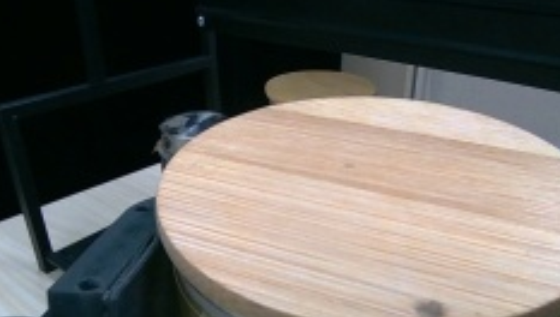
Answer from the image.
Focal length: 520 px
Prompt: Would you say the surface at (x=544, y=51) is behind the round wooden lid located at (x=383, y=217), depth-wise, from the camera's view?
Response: Yes

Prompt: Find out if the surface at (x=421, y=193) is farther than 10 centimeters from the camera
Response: No

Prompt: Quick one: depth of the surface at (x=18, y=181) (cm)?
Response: 38.8 centimeters

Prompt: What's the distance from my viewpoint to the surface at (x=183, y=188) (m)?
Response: 0.068 meters

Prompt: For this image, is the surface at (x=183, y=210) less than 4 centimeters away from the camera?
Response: No

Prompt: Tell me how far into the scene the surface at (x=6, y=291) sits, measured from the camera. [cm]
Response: 39.9 centimeters

